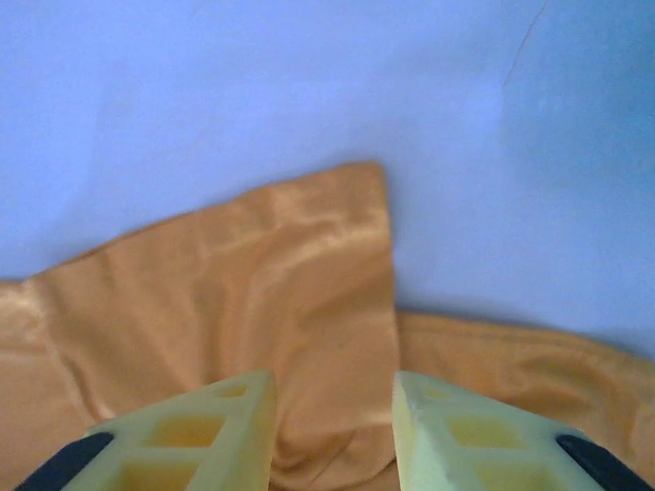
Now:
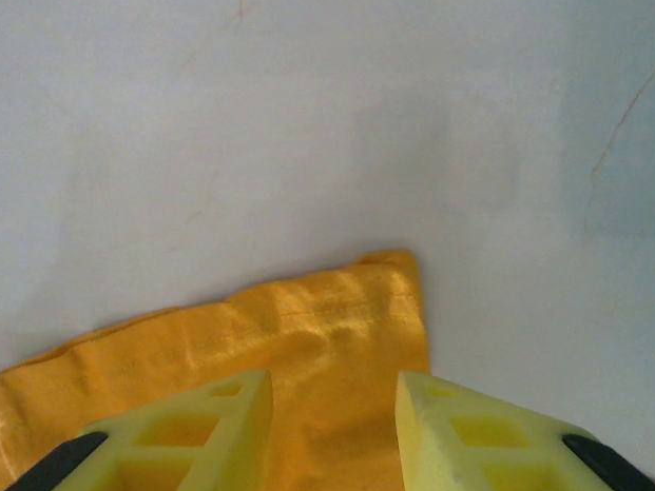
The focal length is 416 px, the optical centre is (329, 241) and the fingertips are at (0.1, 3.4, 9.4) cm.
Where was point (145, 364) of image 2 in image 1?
[164, 258]
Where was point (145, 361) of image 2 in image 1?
[164, 256]
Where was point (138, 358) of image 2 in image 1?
[159, 254]
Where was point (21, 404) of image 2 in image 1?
[60, 296]
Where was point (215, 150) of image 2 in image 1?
[222, 77]
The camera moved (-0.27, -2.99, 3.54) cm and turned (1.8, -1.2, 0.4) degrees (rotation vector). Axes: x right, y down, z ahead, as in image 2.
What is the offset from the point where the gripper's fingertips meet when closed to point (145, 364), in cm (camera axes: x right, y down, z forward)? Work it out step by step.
Same point in image 1: (164, 258)
Lens distortion: small
Without the rotation = (164, 258) rotated by (-1.8, 1.2, -0.4) degrees = (174, 272)
Disparity in y = 272 - 364 = -92 px
Pixels from centre = 272 - 241 = 31 px
Depth = (focal length * move down - pixels from centre * move ahead) / disparity = (416 * (-2.99) - 31 * 3.54) / (-92) = (-1243.84 - 109.74) / (-92) = -1353.58 / (-92) = 14.7 cm
Right of the camera = (x - centre x) * depth / focal length = (145 - 329) * 14.7 / 416 = -6.5 cm
Down from the camera = (y - centre y) * depth / focal length = (364 - 241) * 14.7 / 416 = 4.3 cm
Offset = (right, down, depth) - fingertips = (-6.5, 4.3, 14.7) - (0.1, 3.4, 9.4) = (-6.6, 0.9, 5.3) cm
Between the fingers? no
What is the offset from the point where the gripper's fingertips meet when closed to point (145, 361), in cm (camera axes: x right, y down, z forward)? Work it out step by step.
Same point in image 1: (164, 256)
Lens distortion: small
Without the rotation = (164, 256) rotated by (-1.8, 1.2, -0.4) degrees = (174, 270)
Disparity in y = 270 - 361 = -91 px
Pixels from centre = 270 - 241 = 29 px
Depth = (focal length * move down - pixels from centre * move ahead) / disparity = (416 * (-2.99) - 29 * 3.54) / (-91) = (-1243.84 - 102.66) / (-91) = -1346.5 / (-91) = 14.8 cm
Right of the camera = (x - centre x) * depth / focal length = (145 - 329) * 14.8 / 416 = -6.5 cm
Down from the camera = (y - centre y) * depth / focal length = (361 - 241) * 14.8 / 416 = 4.3 cm
Offset = (right, down, depth) - fingertips = (-6.5, 4.3, 14.8) - (0.1, 3.4, 9.4) = (-6.6, 0.9, 5.4) cm
Between the fingers? no
